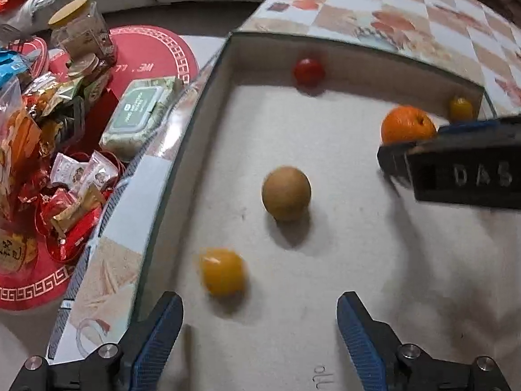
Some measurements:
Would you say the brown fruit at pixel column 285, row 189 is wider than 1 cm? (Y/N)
Y
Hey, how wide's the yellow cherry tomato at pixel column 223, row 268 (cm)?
2.1 cm
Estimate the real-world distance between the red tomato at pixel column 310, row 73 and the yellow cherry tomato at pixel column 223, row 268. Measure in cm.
My estimate is 14.5 cm.
